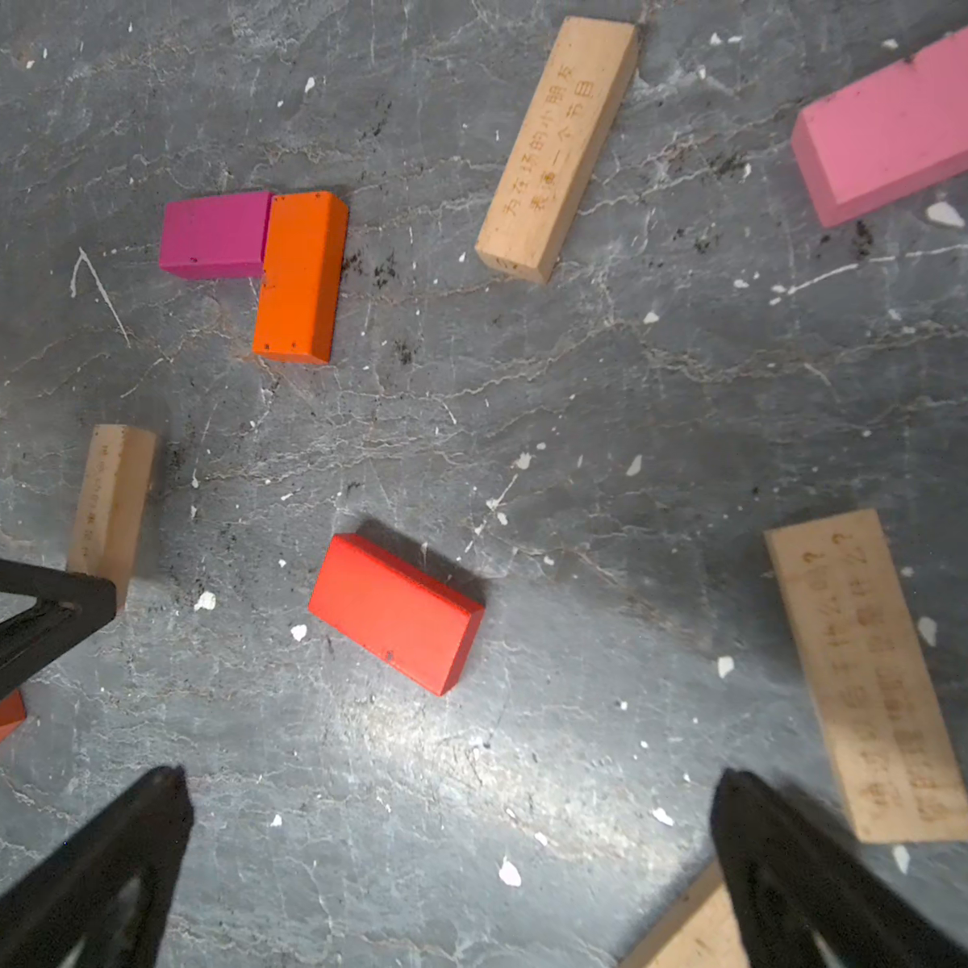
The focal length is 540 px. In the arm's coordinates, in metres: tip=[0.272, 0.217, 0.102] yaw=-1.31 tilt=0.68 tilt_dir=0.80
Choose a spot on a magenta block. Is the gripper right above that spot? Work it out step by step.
Magenta block: pixel (216, 234)
Spot straight below the gripper: (569, 677)
Offset right in the image ≈ -0.143 m
Offset up in the image ≈ 0.162 m
Image right, in the arm's axes = (cos(yaw), sin(yaw)) = (cos(-1.31), sin(-1.31)) = (0.258, -0.966)
Image up, in the arm's axes = (-sin(yaw), cos(yaw)) = (0.966, 0.258)
Move = offset right * image right + offset up * image up = -0.143 * (0.258, -0.966) + 0.162 * (0.966, 0.258) = (0.120, 0.180) m
New position = tip + move = (0.272, 0.217) + (0.120, 0.180) = (0.392, 0.397) m
Length of the move = sqrt(0.120^2 + 0.180^2) = 0.216 m
Lined up (within 0.02 m)? 0.216 >= 0.02, so no
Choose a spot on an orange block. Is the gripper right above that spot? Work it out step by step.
Orange block: pixel (302, 276)
Spot straight below the gripper: (569, 677)
Offset right in the image ≈ -0.099 m
Offset up in the image ≈ 0.138 m
Image right, in the arm's axes = (cos(yaw), sin(yaw)) = (cos(-1.31), sin(-1.31)) = (0.258, -0.966)
Image up, in the arm's axes = (-sin(yaw), cos(yaw)) = (0.966, 0.258)
Move = offset right * image right + offset up * image up = -0.099 * (0.258, -0.966) + 0.138 * (0.966, 0.258) = (0.108, 0.131) m
New position = tip + move = (0.272, 0.217) + (0.108, 0.131) = (0.380, 0.348) m
Length of the move = sqrt(0.108^2 + 0.131^2) = 0.170 m
Lined up (within 0.02 m)? 0.170 >= 0.02, so no
